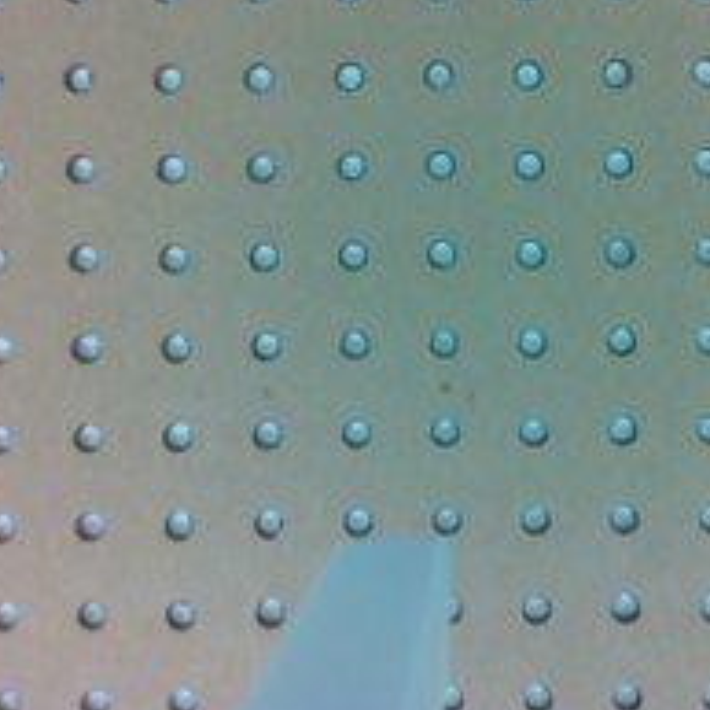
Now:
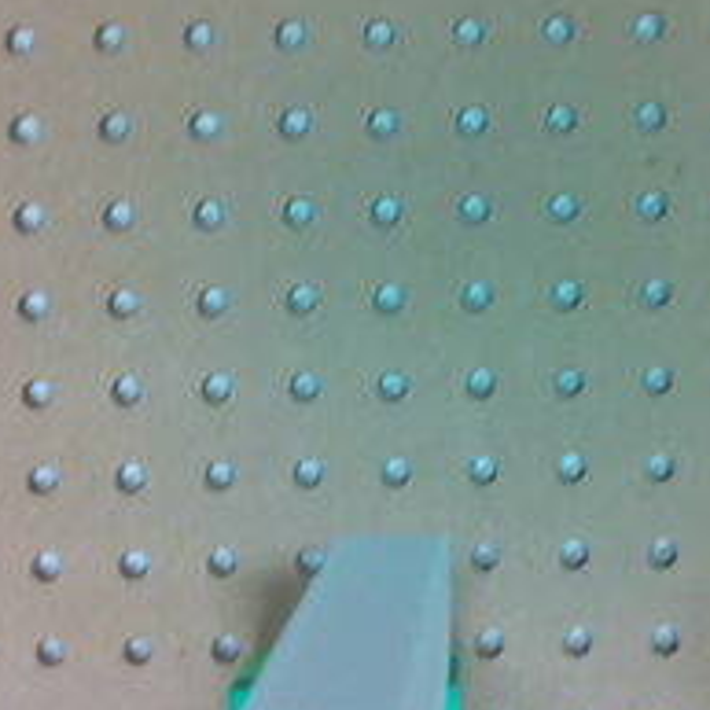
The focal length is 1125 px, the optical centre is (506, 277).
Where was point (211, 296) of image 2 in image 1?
[0, 522]
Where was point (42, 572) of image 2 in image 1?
out of view
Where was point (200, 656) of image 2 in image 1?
out of view
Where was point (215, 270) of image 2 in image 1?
[4, 496]
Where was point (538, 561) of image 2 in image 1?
out of view
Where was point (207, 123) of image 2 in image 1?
out of view
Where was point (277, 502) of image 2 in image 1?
out of view
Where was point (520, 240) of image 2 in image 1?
[313, 467]
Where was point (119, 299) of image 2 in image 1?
out of view
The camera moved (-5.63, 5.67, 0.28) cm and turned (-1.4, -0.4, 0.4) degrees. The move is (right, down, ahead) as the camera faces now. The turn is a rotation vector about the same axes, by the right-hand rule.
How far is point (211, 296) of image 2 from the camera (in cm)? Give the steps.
Same point in image 1: (0, 522)
Lens distortion: small
Without the rotation = (0, 522) rotated by (1.4, 0.4, -0.4) degrees = (14, 496)
Disparity in y = 496 - 296 = 200 px
Pixels from centre = 496 - 277 = 219 px
Depth = (focal length · move down - pixels from centre · move ahead) / disparity = (1125 · 5.67 - 219 · 0.28) / 200 = (6378.75 - 61.32) / 200 = 6317.43 / 200 = 31.6 cm
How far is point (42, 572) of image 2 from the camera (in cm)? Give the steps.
Same point in image 1: out of view, so can't triangulate
Depth by eye ≈ 32.6 cm
